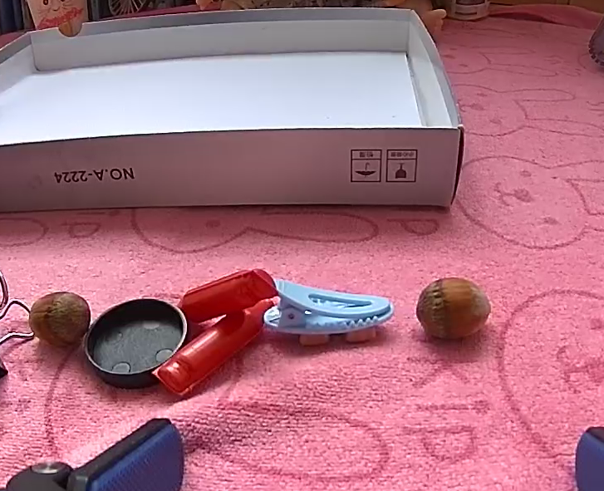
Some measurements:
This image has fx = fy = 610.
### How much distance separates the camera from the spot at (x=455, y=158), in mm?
239 millimeters

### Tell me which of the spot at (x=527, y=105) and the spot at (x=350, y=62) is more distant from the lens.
the spot at (x=350, y=62)

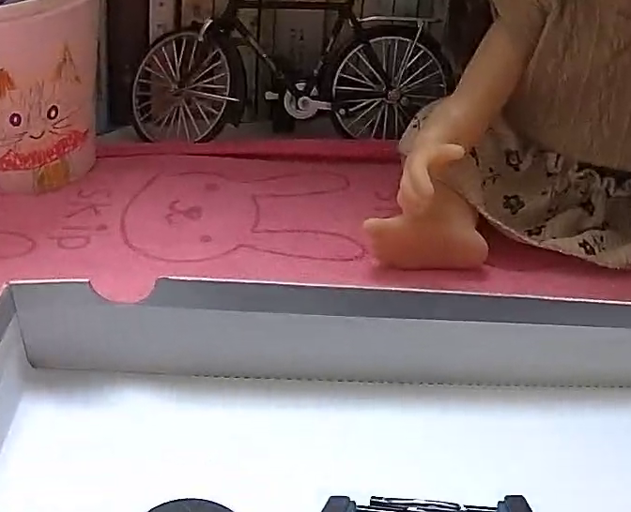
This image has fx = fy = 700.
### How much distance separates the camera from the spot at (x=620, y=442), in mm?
198 millimeters

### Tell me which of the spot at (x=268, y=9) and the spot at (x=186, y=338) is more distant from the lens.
the spot at (x=268, y=9)

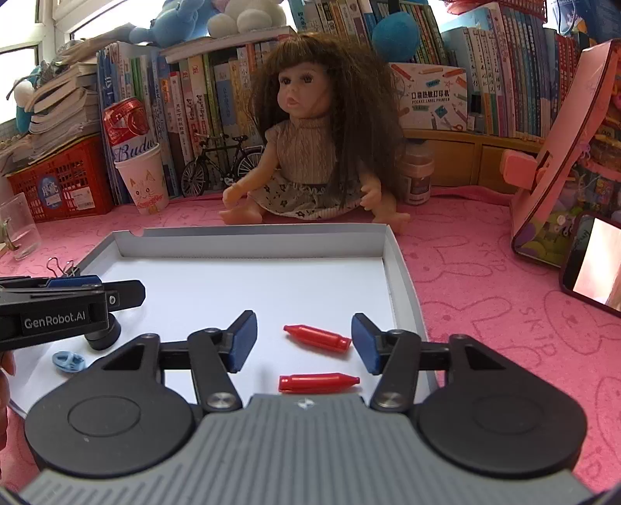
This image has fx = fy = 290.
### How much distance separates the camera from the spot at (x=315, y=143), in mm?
315 millimeters

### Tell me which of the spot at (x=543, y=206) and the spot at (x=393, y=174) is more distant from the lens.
the spot at (x=393, y=174)

